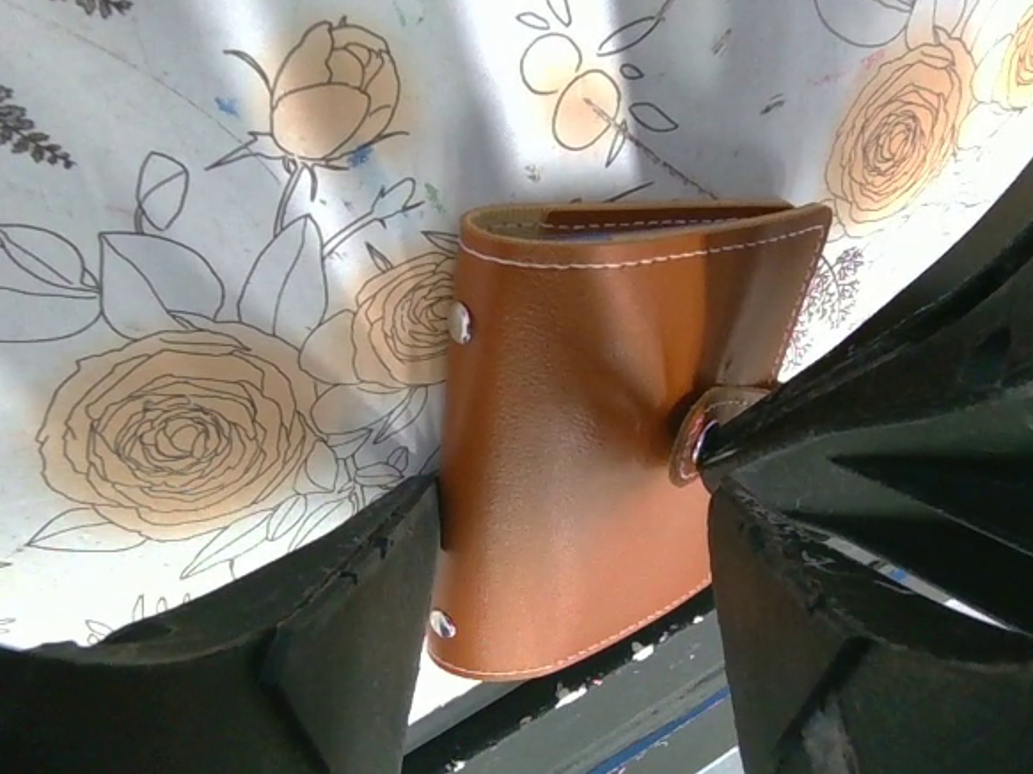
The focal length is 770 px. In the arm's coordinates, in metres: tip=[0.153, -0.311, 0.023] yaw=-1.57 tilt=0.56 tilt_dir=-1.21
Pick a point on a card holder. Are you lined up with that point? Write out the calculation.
Card holder: at (625, 304)
Spot straight below the gripper: (569, 489)
Offset right in the picture ~ 0.008 m
Offset up in the picture ~ 0.042 m
Picture right, in the arm's axes = (cos(yaw), sin(yaw)) = (cos(-1.57), sin(-1.57)) = (0.001, -1.000)
Picture up, in the arm's axes = (-sin(yaw), cos(yaw)) = (1.000, 0.001)
Move = offset right * picture right + offset up * picture up = 0.008 * (0.001, -1.000) + 0.042 * (1.000, 0.001) = (0.042, -0.008) m
Goal = tip + move = (0.153, -0.311) + (0.042, -0.008) = (0.195, -0.319) m
Length of the move = sqrt(0.042**2 + (-0.008)**2) = 0.043 m
Lined up (within 0.02 m)? 0.043 >= 0.02, so no
